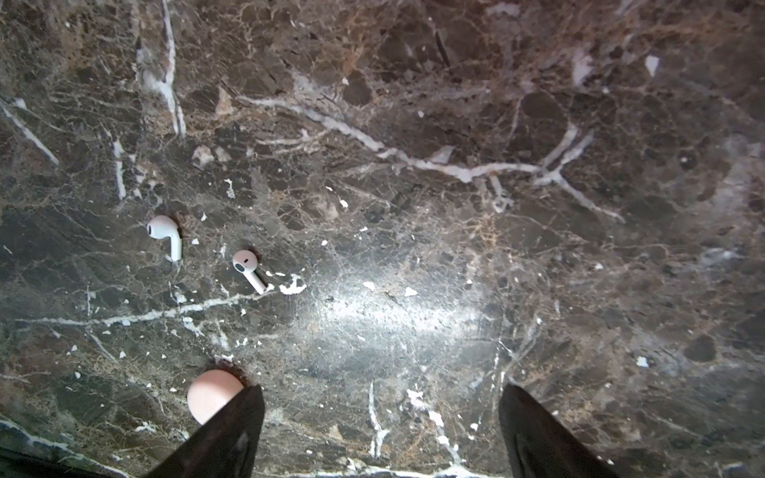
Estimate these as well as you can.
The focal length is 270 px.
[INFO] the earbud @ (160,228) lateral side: left
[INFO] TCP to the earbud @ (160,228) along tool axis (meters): 0.112
